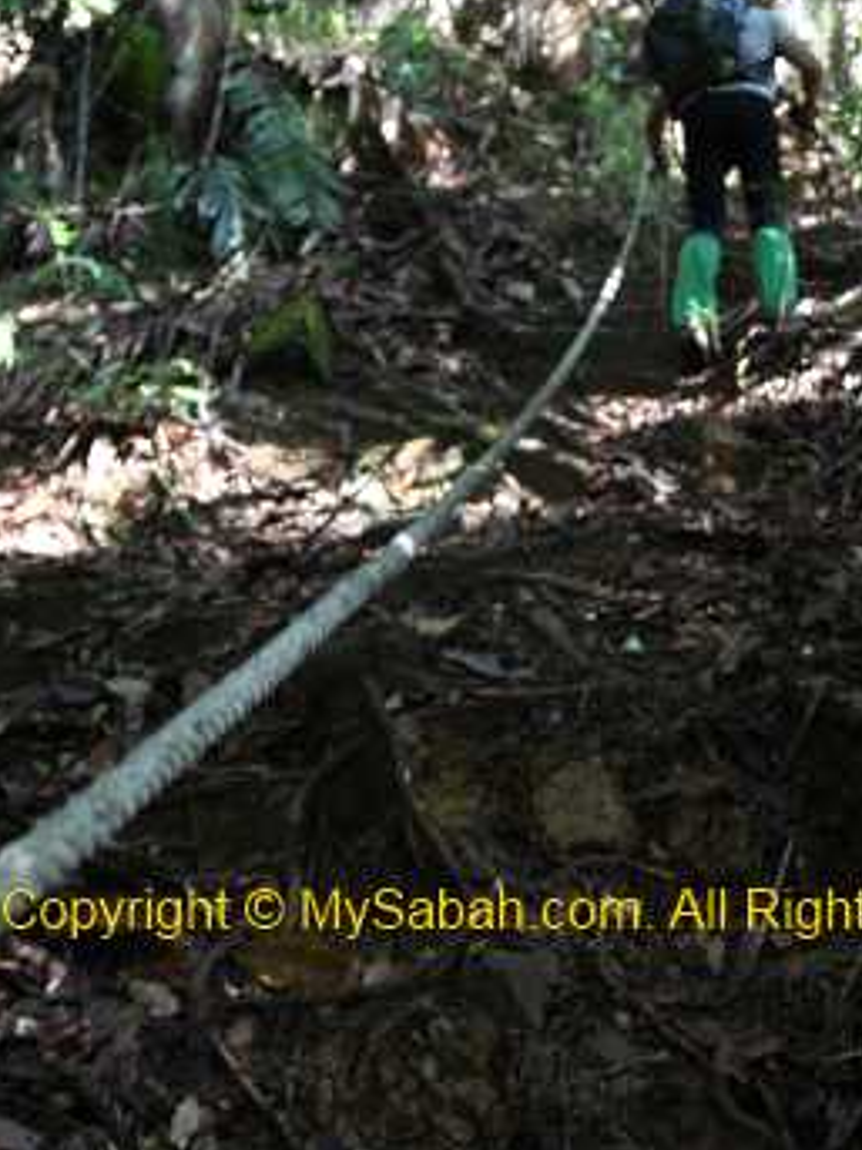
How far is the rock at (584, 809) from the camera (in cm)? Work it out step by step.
Endpoints: (534, 815), (632, 815)
Physical size ~ 16.1 cm
Size in pixels = 632 - 534 = 98 px
Focal length ~ 1360 px
Depth = focal length * physical size / size in pixels = 1360 * 16.1 / 98 = 223.4 cm
